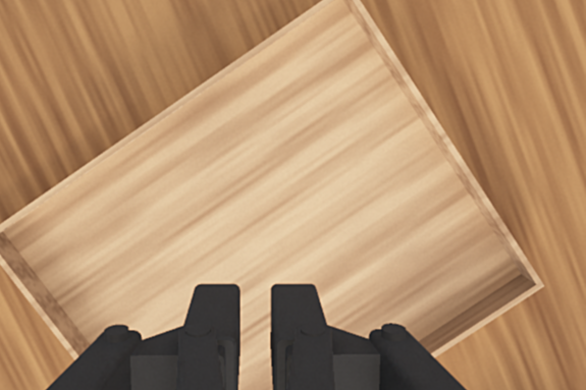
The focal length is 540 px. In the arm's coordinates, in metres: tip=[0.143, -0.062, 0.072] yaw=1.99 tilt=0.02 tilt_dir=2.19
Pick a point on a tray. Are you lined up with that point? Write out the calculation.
Tray: at (275, 206)
Spot straight below the gripper: (252, 236)
Error right in the picture ≈ 0.008 m
Error up in the picture ≈ 0.012 m
Picture right, in the arm's axes = (cos(yaw), sin(yaw)) = (cos(1.99), sin(1.99)) = (-0.407, 0.913)
Picture up, in the arm's axes = (-sin(yaw), cos(yaw)) = (-0.913, -0.407)
Move = error right × picture right + error up × picture up = 0.008 × (-0.407, 0.913) + 0.012 × (-0.913, -0.407) = (-0.014, 0.002) m
Goal = tip + move = (0.143, -0.062) + (-0.014, 0.002) = (0.129, -0.060) m
Distance to move = √((-0.014)² + 0.002²) = 0.014 m
Lined up (within 0.02 m)? 0.014 < 0.02, so yes
